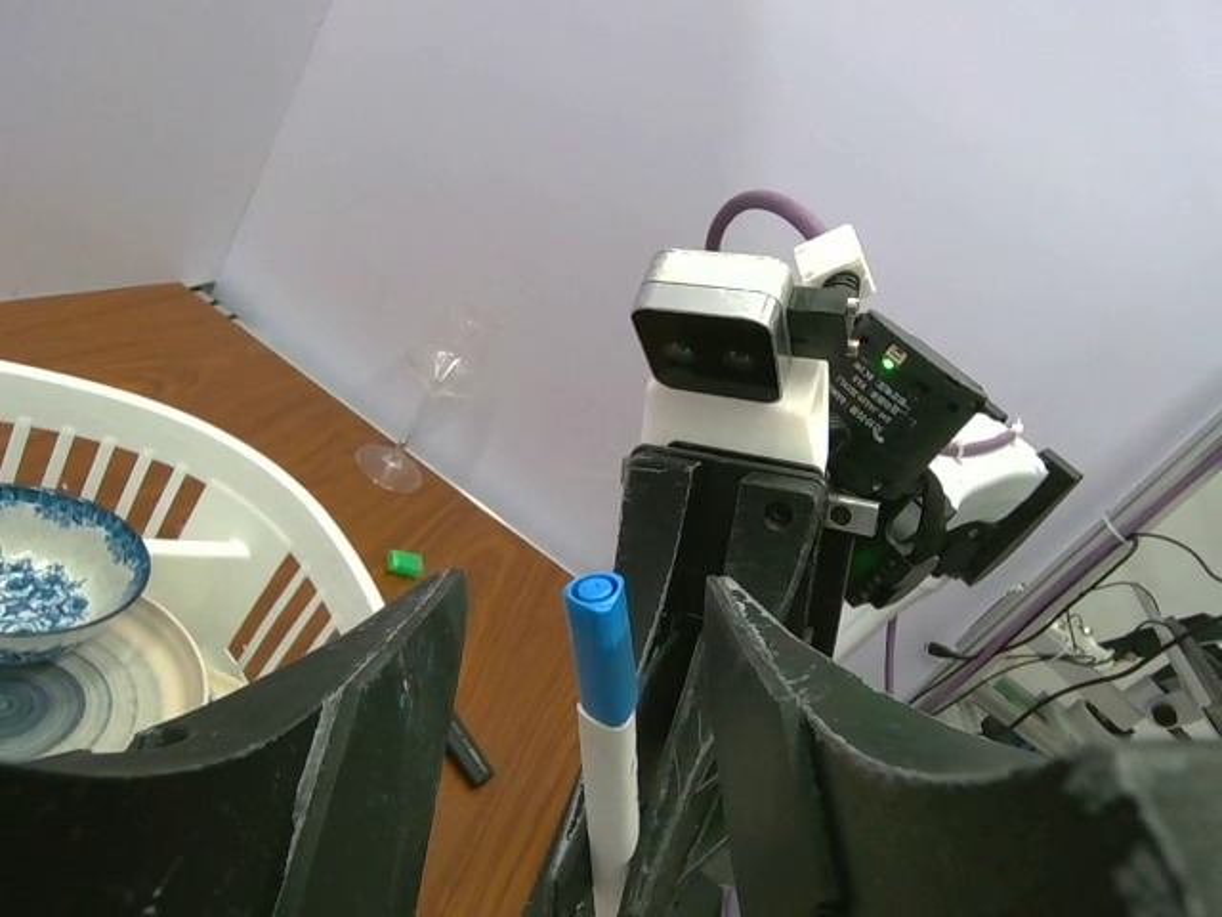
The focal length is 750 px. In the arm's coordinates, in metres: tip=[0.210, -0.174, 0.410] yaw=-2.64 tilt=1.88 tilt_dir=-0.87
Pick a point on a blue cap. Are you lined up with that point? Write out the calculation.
Blue cap: pixel (596, 600)
Spot straight below the gripper: (582, 587)
Gap right in the image ≈ 0.002 m
Gap up in the image ≈ -0.006 m
Image right, in the arm's axes = (cos(yaw), sin(yaw)) = (cos(-2.64), sin(-2.64)) = (-0.877, -0.481)
Image up, in the arm's axes = (-sin(yaw), cos(yaw)) = (0.481, -0.877)
Move = gap right * image right + gap up * image up = 0.002 * (-0.877, -0.481) + (-0.006) * (0.481, -0.877) = (-0.005, 0.004) m
Goal = tip + move = (0.210, -0.174) + (-0.005, 0.004) = (0.205, -0.170) m
Length of the move = sqrt((-0.005)^2 + 0.004^2) = 0.006 m
Lined up (within 0.02 m)? 0.006 < 0.02, so yes
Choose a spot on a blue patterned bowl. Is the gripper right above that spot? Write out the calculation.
Blue patterned bowl: pixel (73, 562)
Spot straight below the gripper: (582, 587)
Gap right in the image ≈ -0.183 m
Gap up in the image ≈ 0.249 m
Image right, in the arm's axes = (cos(yaw), sin(yaw)) = (cos(-2.64), sin(-2.64)) = (-0.877, -0.481)
Image up, in the arm's axes = (-sin(yaw), cos(yaw)) = (0.481, -0.877)
Move = gap right * image right + gap up * image up = -0.183 * (-0.877, -0.481) + 0.249 * (0.481, -0.877) = (0.280, -0.130) m
Goal = tip + move = (0.210, -0.174) + (0.280, -0.130) = (0.490, -0.304) m
Length of the move = sqrt(0.280^2 + (-0.130)^2) = 0.309 m
Lined up (within 0.02 m)? 0.309 >= 0.02, so no
